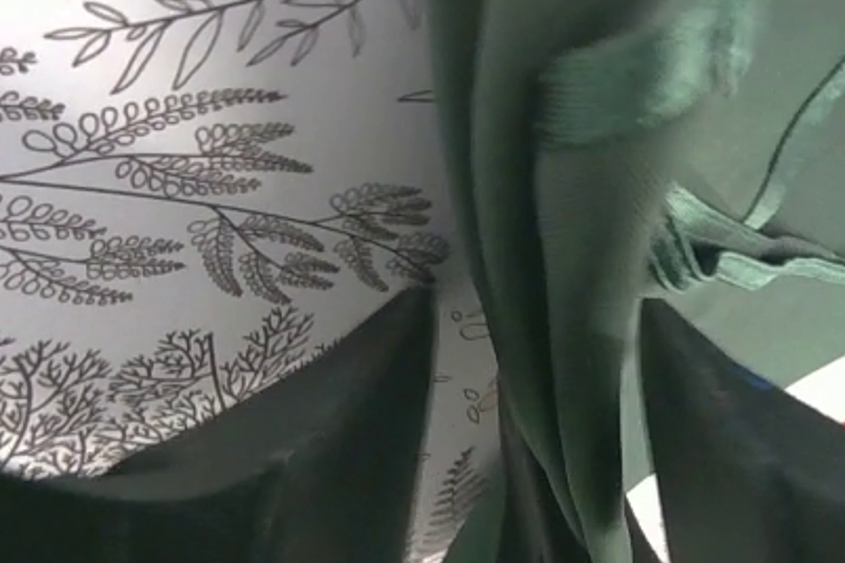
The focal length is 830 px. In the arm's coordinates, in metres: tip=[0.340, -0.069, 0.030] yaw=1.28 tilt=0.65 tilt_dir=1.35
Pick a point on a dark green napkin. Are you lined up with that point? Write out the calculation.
Dark green napkin: pixel (759, 11)
Where the gripper would land if lowered straight down: (532, 313)
Offset right in the image ≈ 0.054 m
Offset up in the image ≈ 0.038 m
Image right, in the arm's axes = (cos(yaw), sin(yaw)) = (cos(1.28), sin(1.28)) = (0.287, 0.958)
Image up, in the arm's axes = (-sin(yaw), cos(yaw)) = (-0.958, 0.287)
Move = offset right × image right + offset up × image up = 0.054 × (0.287, 0.958) + 0.038 × (-0.958, 0.287) = (-0.021, 0.063) m
Target = tip + move = (0.340, -0.069) + (-0.021, 0.063) = (0.319, -0.006) m
Length of the move = √((-0.021)² + 0.063²) = 0.066 m
Lined up (within 0.02 m)? 0.066 ≥ 0.02, so no
